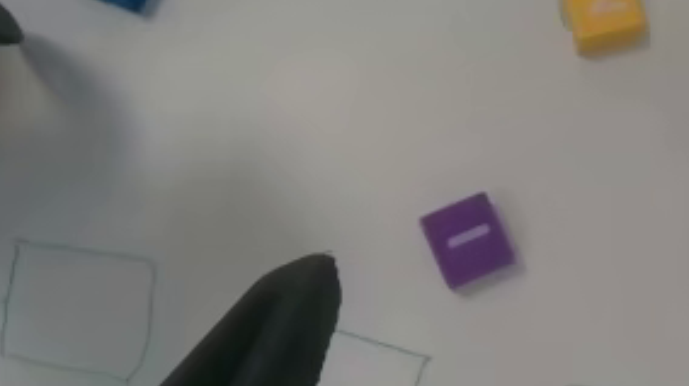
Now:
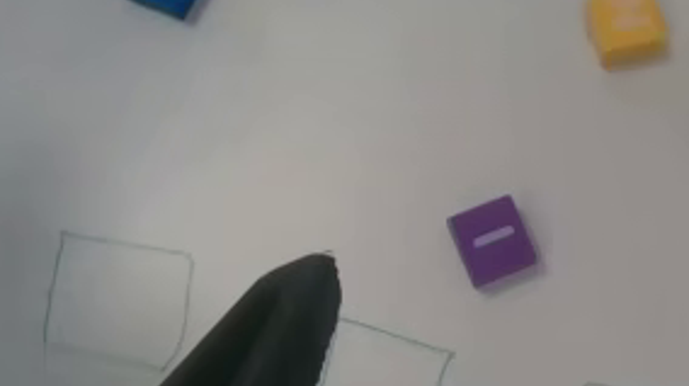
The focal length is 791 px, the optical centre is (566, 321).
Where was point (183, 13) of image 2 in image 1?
[137, 5]
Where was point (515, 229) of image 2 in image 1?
[491, 227]
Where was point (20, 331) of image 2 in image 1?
out of view
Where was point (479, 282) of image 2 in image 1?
[454, 283]
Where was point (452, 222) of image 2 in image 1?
[424, 221]
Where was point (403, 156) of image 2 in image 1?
[373, 153]
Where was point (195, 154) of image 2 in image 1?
[154, 154]
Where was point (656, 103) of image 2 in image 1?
[635, 92]
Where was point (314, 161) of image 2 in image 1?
[279, 160]
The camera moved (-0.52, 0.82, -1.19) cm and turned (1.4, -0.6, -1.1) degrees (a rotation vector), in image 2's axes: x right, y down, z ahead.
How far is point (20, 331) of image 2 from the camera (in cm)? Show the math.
Match in image 1: out of view, so can't triangulate
Estimated depth ≈ 32.9 cm
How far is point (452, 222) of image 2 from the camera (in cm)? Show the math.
Match in image 1: (424, 221)
Lens distortion: small
Without the rotation = (424, 221) rotated by (-1.4, 0.6, 1.1) degrees = (435, 238)
Shift in x = 435 − 452 = -17 px
Pixels from centre = 435 − 566 = -131 px
Depth = (focal length × move right − pixels from centre × move ahead) / shift = (791 × (-0.52) − (-131) × (-1.19)) / (-17) = (-411.32 − 155.89) / (-17) = -567.21 / (-17) = 33.4 cm
